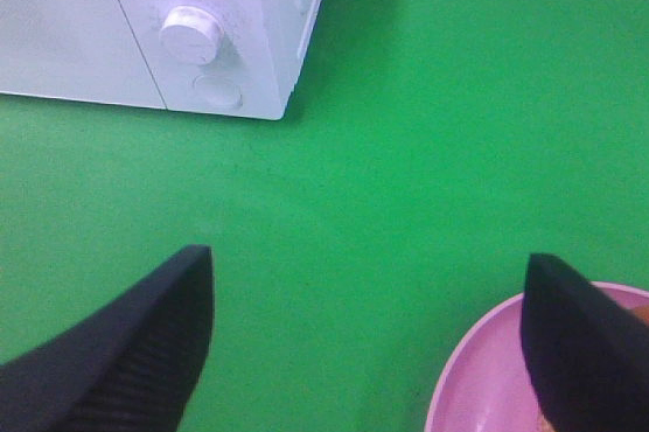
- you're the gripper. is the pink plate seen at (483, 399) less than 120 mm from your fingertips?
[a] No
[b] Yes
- a
